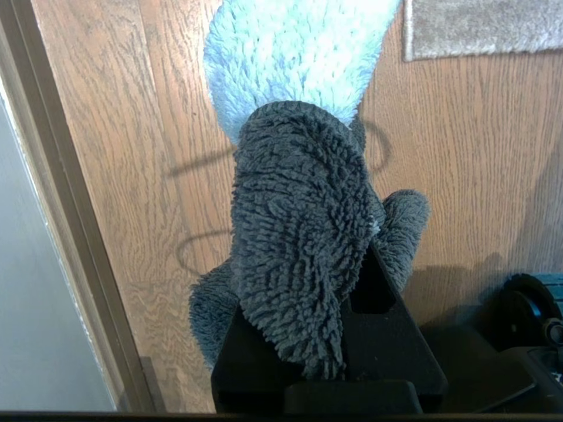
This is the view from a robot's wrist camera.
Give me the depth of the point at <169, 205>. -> around 50.5 cm
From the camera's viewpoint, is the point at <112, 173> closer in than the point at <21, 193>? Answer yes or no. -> no
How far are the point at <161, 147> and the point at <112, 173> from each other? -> around 7.4 cm
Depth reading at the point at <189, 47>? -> around 42.9 cm
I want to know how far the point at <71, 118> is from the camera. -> around 45.7 cm
